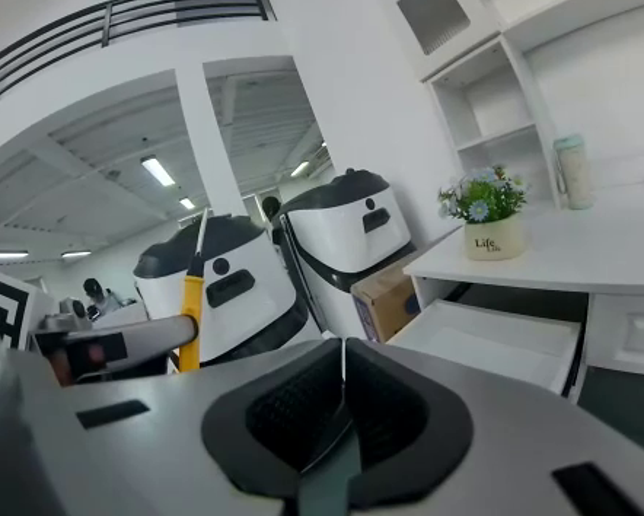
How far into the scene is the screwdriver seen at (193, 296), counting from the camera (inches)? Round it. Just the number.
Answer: 7
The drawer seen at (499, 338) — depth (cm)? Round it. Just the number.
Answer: 39
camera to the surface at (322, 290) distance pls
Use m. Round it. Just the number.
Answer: 1.01
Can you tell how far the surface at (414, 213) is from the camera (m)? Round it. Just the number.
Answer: 1.15
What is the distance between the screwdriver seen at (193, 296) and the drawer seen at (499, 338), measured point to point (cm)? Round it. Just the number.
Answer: 57
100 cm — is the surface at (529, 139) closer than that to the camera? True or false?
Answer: True
